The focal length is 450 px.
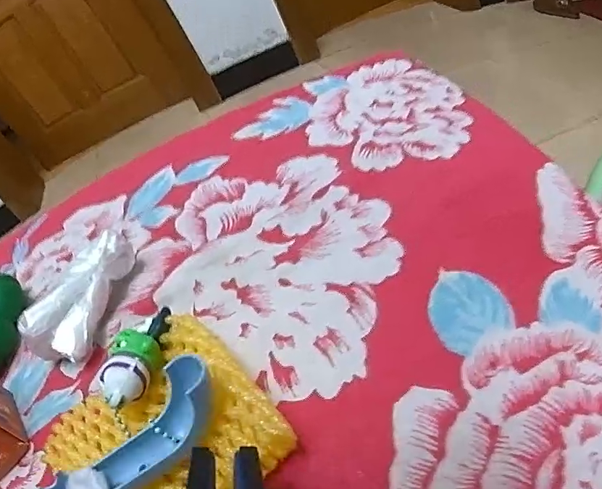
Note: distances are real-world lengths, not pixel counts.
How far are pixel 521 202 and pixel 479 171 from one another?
3.0cm

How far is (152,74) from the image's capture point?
68.71 inches

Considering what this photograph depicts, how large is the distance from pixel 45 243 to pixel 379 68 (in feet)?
0.934

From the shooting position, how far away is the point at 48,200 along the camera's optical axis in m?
1.695

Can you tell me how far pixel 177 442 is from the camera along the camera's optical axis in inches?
5.12

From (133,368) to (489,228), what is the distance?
0.158m

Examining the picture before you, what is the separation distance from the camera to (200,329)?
16.7 cm

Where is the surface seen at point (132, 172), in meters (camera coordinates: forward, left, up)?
(0.320, 0.125, 0.059)

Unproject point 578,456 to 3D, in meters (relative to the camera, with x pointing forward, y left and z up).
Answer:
(0.110, -0.093, -0.059)

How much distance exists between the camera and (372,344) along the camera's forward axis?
16.1 cm

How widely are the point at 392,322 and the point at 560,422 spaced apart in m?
0.074

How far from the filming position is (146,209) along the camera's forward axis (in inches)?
10.81

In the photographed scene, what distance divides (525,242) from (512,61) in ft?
5.173

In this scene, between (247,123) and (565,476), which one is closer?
(565,476)

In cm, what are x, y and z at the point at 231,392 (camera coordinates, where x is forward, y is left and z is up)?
(14.1, 2.3, -4.9)

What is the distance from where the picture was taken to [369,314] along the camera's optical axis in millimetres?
171

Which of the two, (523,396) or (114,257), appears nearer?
(523,396)

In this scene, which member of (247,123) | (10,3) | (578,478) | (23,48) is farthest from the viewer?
(23,48)

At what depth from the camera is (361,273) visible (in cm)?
18.7

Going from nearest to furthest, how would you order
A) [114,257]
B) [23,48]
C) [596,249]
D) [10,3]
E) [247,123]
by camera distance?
[596,249] < [114,257] < [247,123] < [10,3] < [23,48]

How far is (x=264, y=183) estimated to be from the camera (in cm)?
25.3

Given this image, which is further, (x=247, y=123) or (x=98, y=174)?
(x=98, y=174)

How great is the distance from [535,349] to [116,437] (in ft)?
0.517
